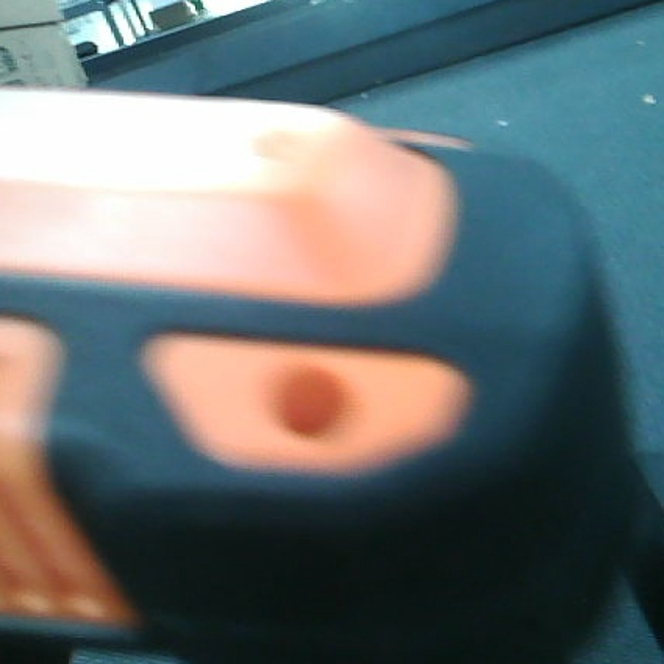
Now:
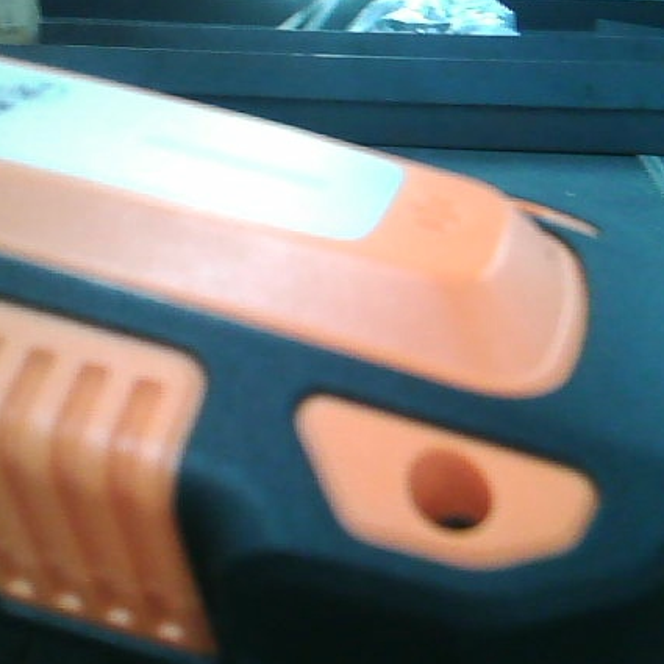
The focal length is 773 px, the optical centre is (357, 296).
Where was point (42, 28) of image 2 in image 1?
[88, 83]
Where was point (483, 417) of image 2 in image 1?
moved
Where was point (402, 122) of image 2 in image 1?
[449, 39]
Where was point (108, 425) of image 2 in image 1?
moved
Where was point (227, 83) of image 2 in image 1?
[272, 60]
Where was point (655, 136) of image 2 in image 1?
out of view
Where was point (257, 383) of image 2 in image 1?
moved
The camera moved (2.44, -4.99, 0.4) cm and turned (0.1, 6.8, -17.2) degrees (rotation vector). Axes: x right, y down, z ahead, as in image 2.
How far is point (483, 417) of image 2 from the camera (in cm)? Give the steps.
In image 1: it moved, so can't triangulate
Depth ≈ 6.2 cm
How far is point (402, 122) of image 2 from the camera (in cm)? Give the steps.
In image 1: (449, 39)
Lens distortion: small
Corrected for the turn = (449, 39) rotated by (-0.1, -6.8, 17.2) degrees = (429, 68)
Parallax in y = 68 − 122 = -54 px
Pixels from centre = 68 − 296 = -228 px
Depth = (focal length × move down − pixels from centre × move ahead) / parallax = (773 × (-4.99) − (-228) × 0.4) / (-54) = (-3857.27 − (-91.2)) / (-54) = -3766.07 / (-54) = 69.7 cm
